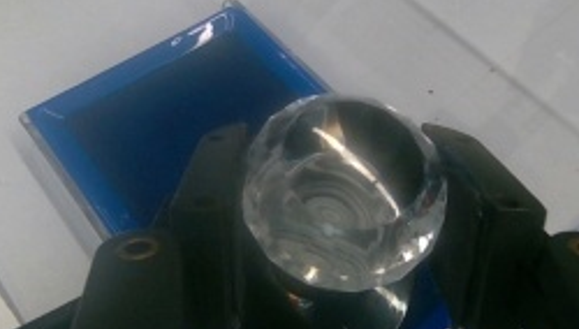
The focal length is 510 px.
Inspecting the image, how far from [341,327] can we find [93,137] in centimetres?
10.0

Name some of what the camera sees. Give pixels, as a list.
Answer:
- clear knob [341,191]

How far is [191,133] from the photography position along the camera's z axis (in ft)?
0.53

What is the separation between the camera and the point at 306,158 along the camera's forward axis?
3.43 inches

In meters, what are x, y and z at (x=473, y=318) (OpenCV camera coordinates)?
(0.030, 0.025, 0.081)

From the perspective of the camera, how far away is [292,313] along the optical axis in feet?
0.33

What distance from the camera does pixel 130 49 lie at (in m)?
0.20

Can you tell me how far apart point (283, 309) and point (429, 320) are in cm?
5.4

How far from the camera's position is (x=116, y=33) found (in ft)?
0.65

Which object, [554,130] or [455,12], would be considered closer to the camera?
[554,130]

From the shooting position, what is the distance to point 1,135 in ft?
0.56

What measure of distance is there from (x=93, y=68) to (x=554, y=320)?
17.3 centimetres

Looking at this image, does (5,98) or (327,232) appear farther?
(5,98)

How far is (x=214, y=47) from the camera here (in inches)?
7.05

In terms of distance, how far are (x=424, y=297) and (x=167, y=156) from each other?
86mm

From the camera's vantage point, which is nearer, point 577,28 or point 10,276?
point 10,276

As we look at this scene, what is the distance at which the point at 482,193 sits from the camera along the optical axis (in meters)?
0.08

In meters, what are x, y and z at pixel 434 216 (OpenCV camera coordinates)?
(0.025, 0.009, 0.086)
